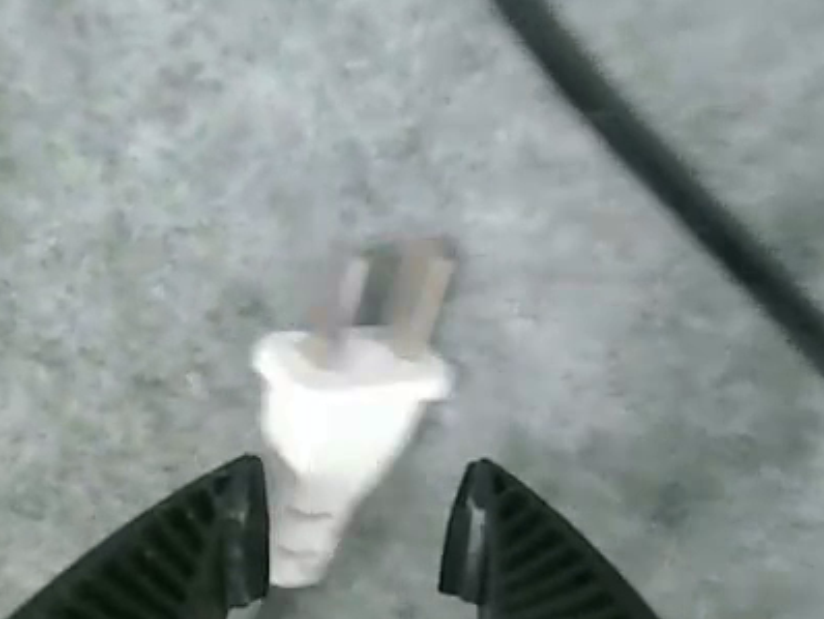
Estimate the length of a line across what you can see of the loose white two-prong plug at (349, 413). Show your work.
Real size ≈ 2.4 cm
Edge pixels: (261, 413), (425, 413)
Apparent size = 425 - 261 = 164 px
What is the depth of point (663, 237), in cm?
12.6
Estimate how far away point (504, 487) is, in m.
0.121
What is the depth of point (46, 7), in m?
0.110
